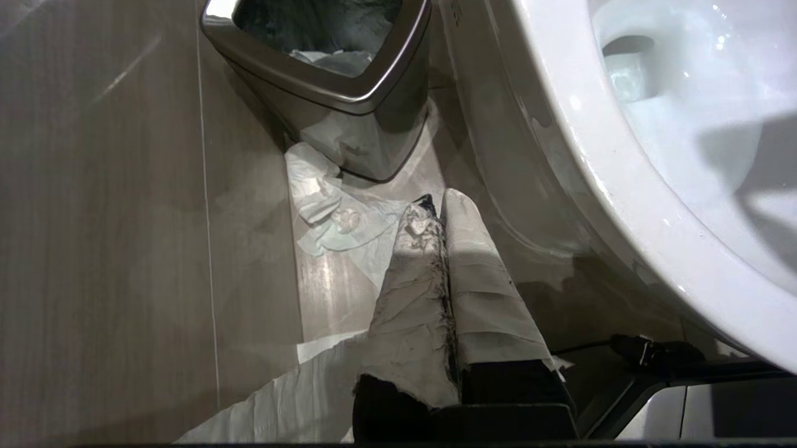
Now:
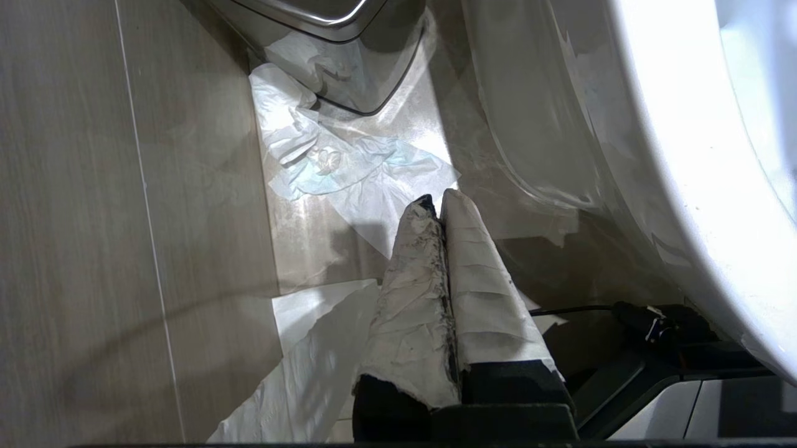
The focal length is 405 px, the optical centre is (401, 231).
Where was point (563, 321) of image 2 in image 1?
[569, 364]
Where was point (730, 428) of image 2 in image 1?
[725, 429]
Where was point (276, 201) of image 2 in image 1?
[304, 257]
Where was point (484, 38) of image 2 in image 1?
[476, 118]
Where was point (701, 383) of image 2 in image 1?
[687, 388]
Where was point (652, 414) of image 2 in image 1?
[645, 417]
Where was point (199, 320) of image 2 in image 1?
[238, 342]
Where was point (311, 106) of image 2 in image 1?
[336, 175]
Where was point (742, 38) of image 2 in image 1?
[670, 102]
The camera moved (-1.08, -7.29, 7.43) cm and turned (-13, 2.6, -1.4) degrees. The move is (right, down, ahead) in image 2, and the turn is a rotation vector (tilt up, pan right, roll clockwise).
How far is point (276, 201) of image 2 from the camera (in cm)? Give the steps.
Same point in image 1: (304, 257)
Lens distortion: small
Without the rotation = (304, 257) rotated by (13, -2.6, 1.4) degrees = (283, 162)
Disparity in y = 162 − 201 = -39 px
Pixels from centre = 162 − 231 = -69 px
Depth = (focal length × move down − pixels from centre × move ahead) / disparity = (405 × (-7.29) − (-69) × 7.43) / (-39) = (-2952.45 − (-512.67)) / (-39) = -2439.78 / (-39) = 62.6 cm
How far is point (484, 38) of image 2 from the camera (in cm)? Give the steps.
Same point in image 1: (476, 118)
Lens distortion: small
Without the rotation = (476, 118) rotated by (13, -2.6, 1.4) degrees = (467, 14)
Disparity in y = 14 − 38 = -24 px
Pixels from centre = 14 − 231 = -217 px
Depth = (focal length × move down − pixels from centre × move ahead) / disparity = (405 × (-7.29) − (-217) × 7.43) / (-24) = (-2952.45 − (-1612.31)) / (-24) = -1340.14 / (-24) = 55.8 cm
